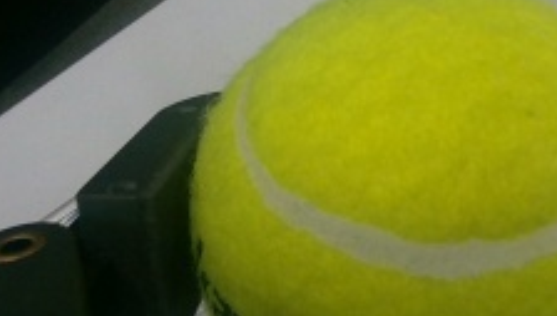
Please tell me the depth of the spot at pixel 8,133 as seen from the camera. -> It's 26.8 cm away.
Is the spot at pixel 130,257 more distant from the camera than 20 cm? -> no
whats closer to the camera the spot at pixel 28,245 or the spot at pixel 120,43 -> The spot at pixel 28,245.
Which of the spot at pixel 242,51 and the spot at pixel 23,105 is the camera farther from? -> the spot at pixel 23,105
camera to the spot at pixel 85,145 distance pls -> The spot at pixel 85,145 sits about 24.7 cm away.
